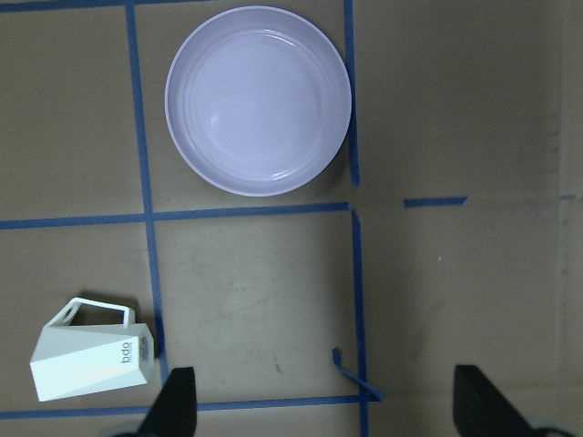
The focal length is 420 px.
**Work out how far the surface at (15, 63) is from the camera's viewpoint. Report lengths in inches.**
18.5

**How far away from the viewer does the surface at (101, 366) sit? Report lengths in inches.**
17.5

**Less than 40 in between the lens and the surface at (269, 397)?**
yep

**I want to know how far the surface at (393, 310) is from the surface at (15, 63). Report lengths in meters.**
0.520

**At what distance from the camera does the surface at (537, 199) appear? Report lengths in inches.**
19.2

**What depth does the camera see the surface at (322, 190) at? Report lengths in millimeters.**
487

